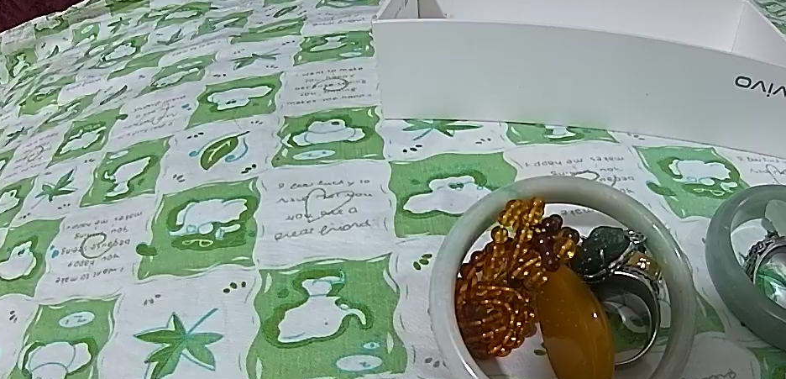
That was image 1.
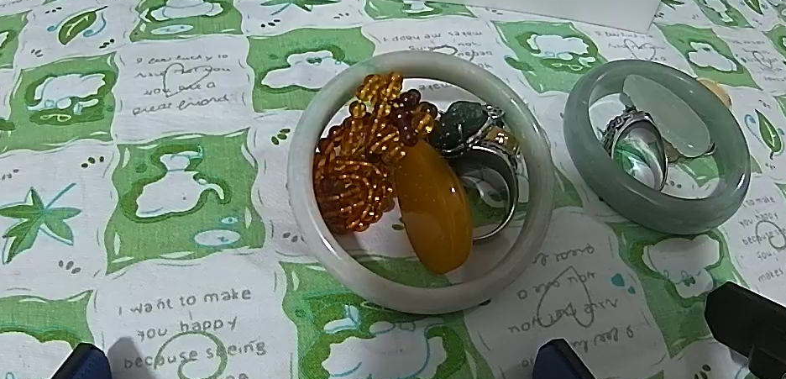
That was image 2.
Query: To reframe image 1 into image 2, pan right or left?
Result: right
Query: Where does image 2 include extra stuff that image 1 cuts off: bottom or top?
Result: bottom
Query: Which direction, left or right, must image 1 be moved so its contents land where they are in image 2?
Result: left
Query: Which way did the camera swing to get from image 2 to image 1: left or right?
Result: left
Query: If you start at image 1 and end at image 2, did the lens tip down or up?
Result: down
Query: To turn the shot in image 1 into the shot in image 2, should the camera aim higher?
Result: no
